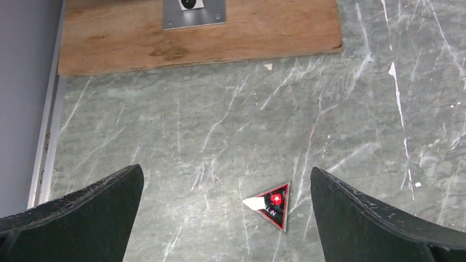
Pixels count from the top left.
Operator: How far must the fingertips go to be at the wooden board at (282, 10)?
Robot: 38.2 cm.
